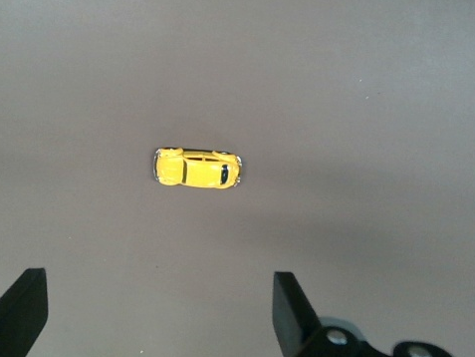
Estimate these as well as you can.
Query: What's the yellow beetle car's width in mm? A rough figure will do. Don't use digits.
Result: Forty-seven millimetres
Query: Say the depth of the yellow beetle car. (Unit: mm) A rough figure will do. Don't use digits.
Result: Four hundred seventy-four millimetres
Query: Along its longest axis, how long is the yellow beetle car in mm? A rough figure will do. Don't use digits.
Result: One hundred nine millimetres
